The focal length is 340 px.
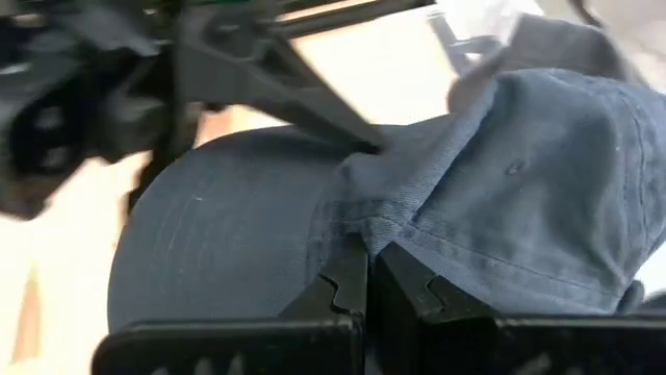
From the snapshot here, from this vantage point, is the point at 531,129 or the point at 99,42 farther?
the point at 531,129

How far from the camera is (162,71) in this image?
0.130 metres

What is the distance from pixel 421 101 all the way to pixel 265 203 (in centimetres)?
41.5

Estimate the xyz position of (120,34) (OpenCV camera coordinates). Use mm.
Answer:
(-80, -55, 121)

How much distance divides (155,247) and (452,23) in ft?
1.852

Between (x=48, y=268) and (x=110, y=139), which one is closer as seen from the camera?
(x=110, y=139)

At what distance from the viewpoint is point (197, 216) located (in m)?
0.125

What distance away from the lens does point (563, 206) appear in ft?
0.432

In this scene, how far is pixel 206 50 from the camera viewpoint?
0.409ft

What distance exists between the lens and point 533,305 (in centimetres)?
12.1

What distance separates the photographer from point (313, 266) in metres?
0.103

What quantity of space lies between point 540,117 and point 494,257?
66 millimetres

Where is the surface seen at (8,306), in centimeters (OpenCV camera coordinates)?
(-38.2, 13.8, 38.6)

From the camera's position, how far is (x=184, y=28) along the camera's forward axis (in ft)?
0.402

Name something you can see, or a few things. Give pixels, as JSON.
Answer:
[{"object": "blue cap", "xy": [437, 198]}]

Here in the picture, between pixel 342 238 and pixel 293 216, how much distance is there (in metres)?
0.025

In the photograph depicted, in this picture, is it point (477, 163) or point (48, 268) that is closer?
point (477, 163)

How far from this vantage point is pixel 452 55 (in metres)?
0.516
